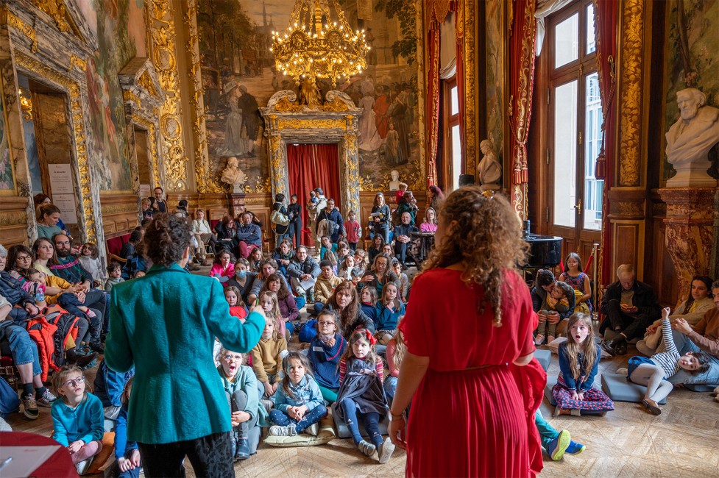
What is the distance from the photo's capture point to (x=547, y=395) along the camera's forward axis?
12.4 ft

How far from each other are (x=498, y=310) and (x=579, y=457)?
2206mm

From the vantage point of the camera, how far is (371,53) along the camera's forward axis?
13062 millimetres

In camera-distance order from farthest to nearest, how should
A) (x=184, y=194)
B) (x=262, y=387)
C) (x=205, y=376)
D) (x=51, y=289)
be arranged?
(x=184, y=194) → (x=51, y=289) → (x=262, y=387) → (x=205, y=376)

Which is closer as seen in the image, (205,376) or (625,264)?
(205,376)

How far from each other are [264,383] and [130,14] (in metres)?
9.37

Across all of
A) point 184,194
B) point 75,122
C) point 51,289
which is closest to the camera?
point 51,289

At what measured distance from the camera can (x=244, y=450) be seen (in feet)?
10.0

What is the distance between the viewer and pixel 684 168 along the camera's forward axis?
455cm

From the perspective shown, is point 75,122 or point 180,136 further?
point 180,136

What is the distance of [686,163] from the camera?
4516 mm

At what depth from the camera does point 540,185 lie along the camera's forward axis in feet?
26.4

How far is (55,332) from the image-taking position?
14.4 ft

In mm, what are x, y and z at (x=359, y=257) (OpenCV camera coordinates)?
(0, 337, 8172)

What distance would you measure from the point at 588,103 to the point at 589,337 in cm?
470

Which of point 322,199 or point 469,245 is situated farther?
point 322,199

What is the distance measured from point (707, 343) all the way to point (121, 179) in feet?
30.4

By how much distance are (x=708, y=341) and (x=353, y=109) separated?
10.8m

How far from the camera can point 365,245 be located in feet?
41.5

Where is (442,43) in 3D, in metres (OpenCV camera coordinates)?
(2.20, -5.16, 11.53)

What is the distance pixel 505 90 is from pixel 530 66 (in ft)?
2.96

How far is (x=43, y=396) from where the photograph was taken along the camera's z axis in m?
3.92

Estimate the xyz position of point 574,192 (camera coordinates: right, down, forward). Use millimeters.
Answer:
(3663, -797, 7445)
